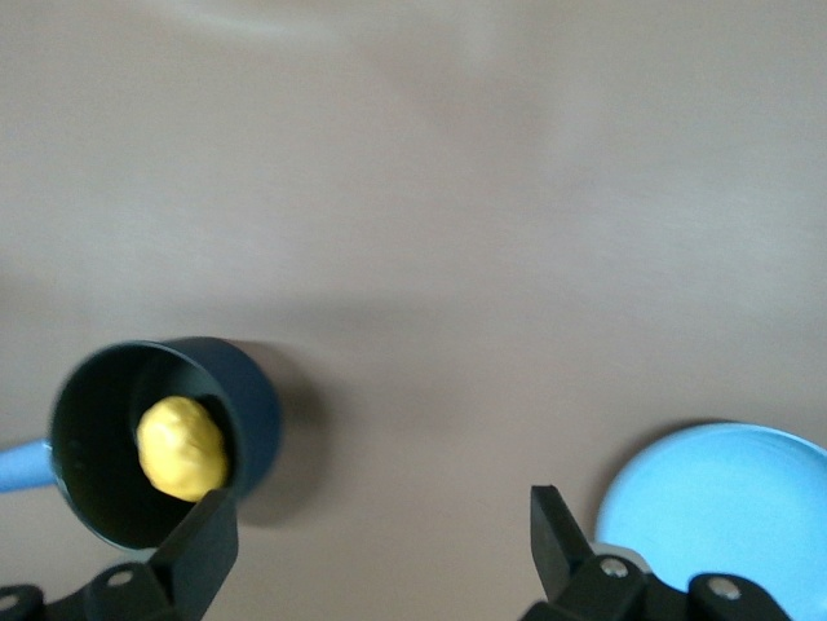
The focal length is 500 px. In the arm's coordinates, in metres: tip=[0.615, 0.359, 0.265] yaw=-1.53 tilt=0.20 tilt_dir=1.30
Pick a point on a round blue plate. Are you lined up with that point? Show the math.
Round blue plate: at (728, 497)
Going straight down, the gripper lands at: (461, 365)
Error right in the image ≈ 0.209 m
Error up in the image ≈ -0.101 m
Image right, in the arm's axes = (cos(yaw), sin(yaw)) = (cos(-1.53), sin(-1.53)) = (0.041, -0.999)
Image up, in the arm's axes = (-sin(yaw), cos(yaw)) = (0.999, 0.041)
Move = error right * image right + error up * image up = 0.209 * (0.041, -0.999) + (-0.101) * (0.999, 0.041) = (-0.092, -0.213) m
Goal = tip + move = (0.615, 0.359) + (-0.092, -0.213) = (0.523, 0.146) m
Length of the move = sqrt((-0.092)^2 + (-0.213)^2) = 0.232 m
Lined up (within 0.02 m)? 0.232 >= 0.02, so no
